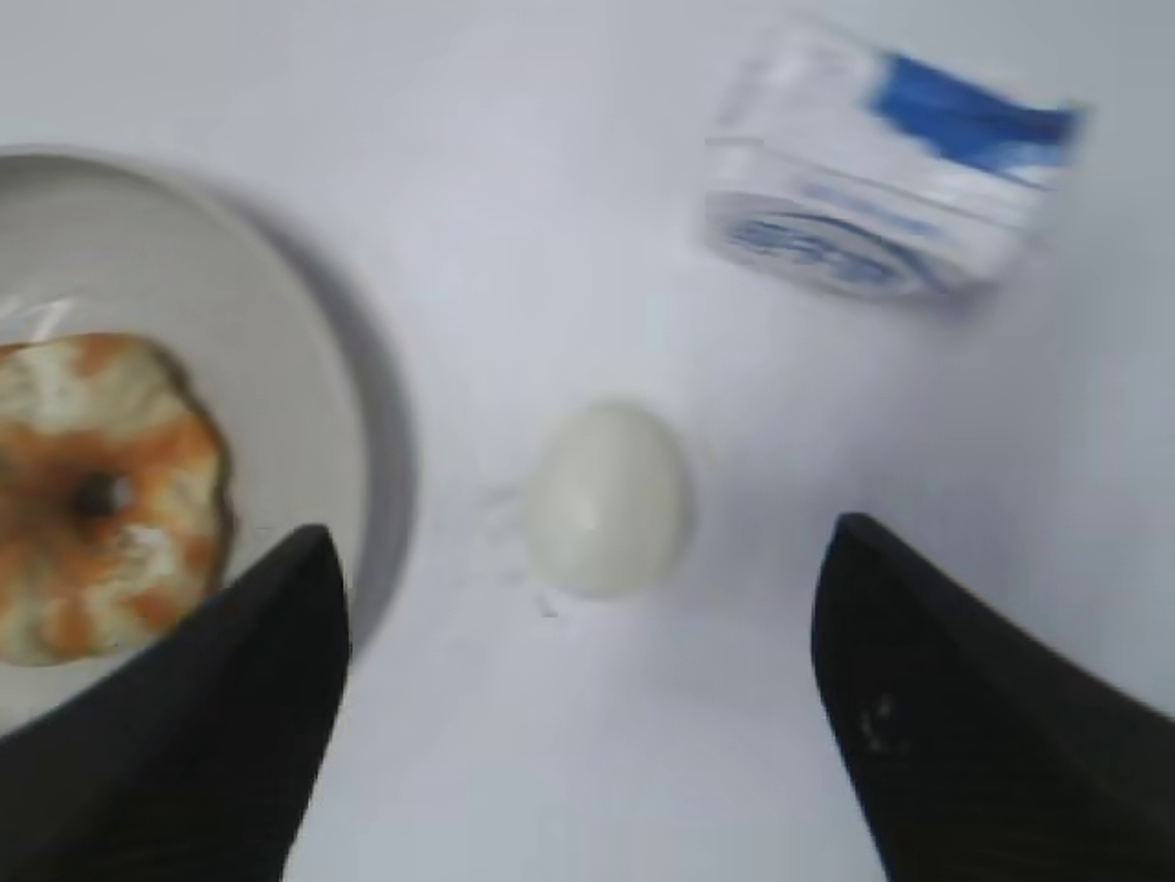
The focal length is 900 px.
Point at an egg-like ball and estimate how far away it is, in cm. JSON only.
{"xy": [610, 498], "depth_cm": 30.6}
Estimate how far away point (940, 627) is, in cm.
8.9
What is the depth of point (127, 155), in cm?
31.2
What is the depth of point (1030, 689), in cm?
7.9
